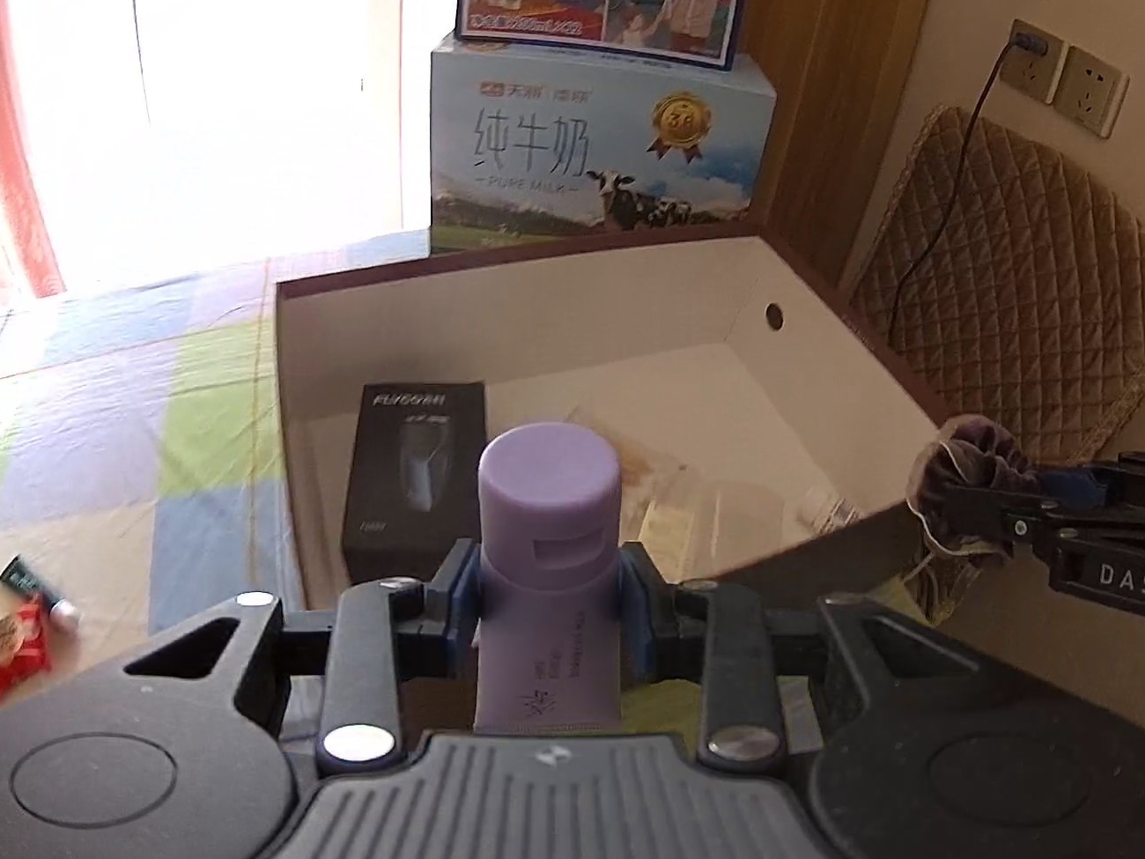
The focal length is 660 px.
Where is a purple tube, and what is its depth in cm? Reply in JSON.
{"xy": [548, 481], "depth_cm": 11.6}
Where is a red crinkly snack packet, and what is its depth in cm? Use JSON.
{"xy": [15, 644], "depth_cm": 25.5}
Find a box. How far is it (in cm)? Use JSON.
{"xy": [543, 139], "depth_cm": 49.6}
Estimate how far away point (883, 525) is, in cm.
28.3
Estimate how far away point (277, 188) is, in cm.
154.0
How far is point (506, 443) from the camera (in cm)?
12.4
